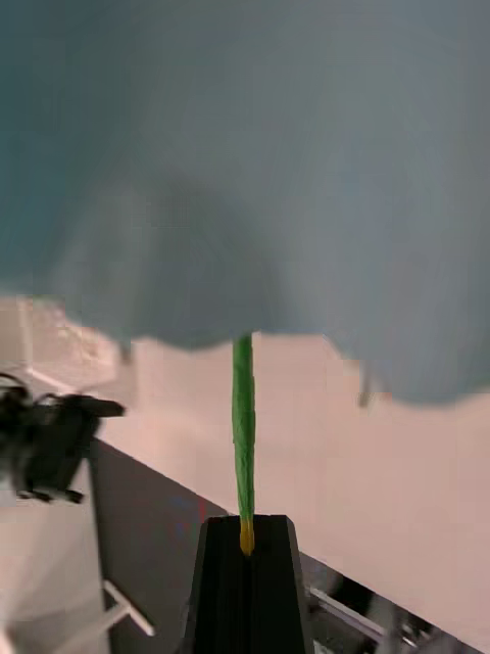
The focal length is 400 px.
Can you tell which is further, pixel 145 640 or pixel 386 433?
pixel 145 640

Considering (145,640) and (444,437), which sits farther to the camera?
(145,640)

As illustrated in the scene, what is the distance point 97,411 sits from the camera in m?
0.485

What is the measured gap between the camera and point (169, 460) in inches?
31.93

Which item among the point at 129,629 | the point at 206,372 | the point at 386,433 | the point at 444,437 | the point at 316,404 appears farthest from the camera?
the point at 129,629

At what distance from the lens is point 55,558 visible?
2719 mm

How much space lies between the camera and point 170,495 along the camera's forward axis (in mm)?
2191

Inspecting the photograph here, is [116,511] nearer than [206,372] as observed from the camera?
No

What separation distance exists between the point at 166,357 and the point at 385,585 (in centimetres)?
49.4

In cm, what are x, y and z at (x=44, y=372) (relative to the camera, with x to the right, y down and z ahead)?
(-44.1, 9.9, 90.0)

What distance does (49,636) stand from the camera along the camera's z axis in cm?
276.6

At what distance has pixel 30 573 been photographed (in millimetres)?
2597

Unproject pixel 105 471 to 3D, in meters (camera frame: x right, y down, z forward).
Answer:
(-0.903, 0.963, 2.687)

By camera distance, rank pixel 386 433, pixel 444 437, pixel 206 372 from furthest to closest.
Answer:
pixel 206 372 > pixel 386 433 > pixel 444 437

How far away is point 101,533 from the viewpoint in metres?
2.906

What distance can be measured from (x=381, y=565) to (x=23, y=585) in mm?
2937

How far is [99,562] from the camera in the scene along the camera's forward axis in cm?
299.8

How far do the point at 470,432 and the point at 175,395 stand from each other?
1.643 feet

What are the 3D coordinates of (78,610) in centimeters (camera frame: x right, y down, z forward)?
(-118.6, 206.7, 290.6)

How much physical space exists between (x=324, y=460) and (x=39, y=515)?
2.689 metres

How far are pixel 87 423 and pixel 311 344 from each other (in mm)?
302

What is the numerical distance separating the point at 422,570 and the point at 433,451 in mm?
159

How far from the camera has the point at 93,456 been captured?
2778 mm
